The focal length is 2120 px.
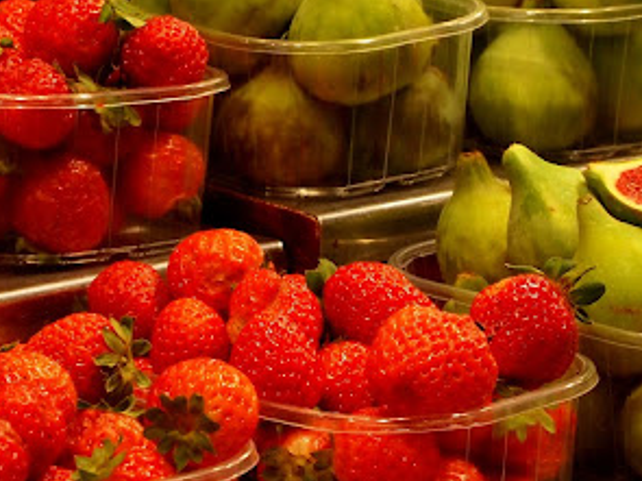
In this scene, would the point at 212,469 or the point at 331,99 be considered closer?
the point at 212,469

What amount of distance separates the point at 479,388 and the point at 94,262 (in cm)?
51

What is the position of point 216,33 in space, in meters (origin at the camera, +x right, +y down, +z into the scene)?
(-0.11, -0.22, 2.24)

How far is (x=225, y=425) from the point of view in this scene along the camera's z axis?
65.5 inches

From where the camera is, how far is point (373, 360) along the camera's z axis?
1.77 metres

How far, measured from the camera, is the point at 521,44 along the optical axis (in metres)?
2.41

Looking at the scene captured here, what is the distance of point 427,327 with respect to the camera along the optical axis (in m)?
1.74

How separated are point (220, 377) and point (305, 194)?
2.06 ft

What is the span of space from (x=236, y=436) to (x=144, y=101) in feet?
1.65

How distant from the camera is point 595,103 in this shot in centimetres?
246

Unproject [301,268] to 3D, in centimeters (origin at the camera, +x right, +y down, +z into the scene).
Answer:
(-2, 3, 222)

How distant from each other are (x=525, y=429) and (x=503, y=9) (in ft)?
2.36

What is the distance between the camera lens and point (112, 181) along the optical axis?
2112 mm

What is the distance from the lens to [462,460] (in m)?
1.80

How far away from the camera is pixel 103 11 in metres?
2.06

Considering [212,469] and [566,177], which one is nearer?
[212,469]

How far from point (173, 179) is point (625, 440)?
516 millimetres

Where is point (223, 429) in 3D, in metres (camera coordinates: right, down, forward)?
(-0.08, 0.15, 1.66)

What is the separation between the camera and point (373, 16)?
2.23 metres

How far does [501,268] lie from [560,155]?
39cm

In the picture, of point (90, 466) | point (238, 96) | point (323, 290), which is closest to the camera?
point (90, 466)

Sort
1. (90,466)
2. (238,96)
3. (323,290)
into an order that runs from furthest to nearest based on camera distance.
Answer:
(238,96)
(323,290)
(90,466)
